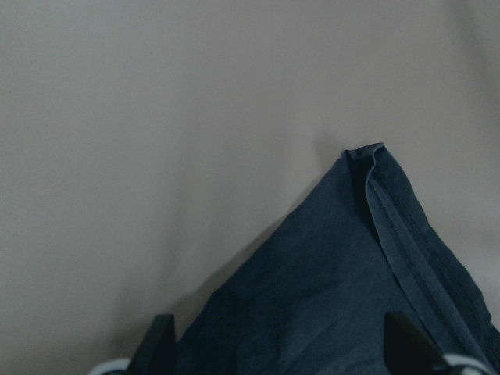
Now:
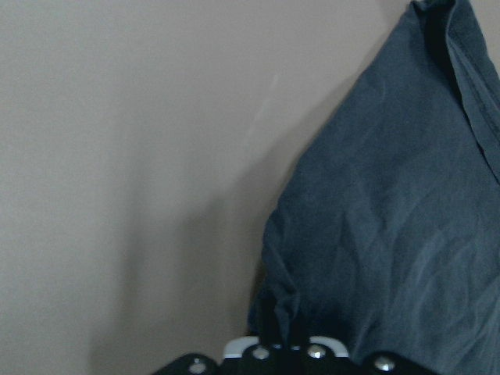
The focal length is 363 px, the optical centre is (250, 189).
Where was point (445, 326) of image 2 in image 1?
out of view
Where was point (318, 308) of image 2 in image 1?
out of view
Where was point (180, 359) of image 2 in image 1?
out of view
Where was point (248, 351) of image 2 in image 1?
out of view
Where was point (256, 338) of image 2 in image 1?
out of view
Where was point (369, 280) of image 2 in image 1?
out of view
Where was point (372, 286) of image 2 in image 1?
out of view
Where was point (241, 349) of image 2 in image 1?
out of view
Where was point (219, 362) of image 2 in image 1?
out of view
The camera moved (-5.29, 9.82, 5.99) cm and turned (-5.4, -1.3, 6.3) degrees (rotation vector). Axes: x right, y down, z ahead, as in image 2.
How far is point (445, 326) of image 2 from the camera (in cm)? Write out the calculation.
In image 1: out of view, so can't triangulate
Estimated depth ≈ 24.1 cm
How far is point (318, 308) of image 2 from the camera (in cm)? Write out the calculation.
In image 1: out of view, so can't triangulate
Estimated depth ≈ 19.7 cm
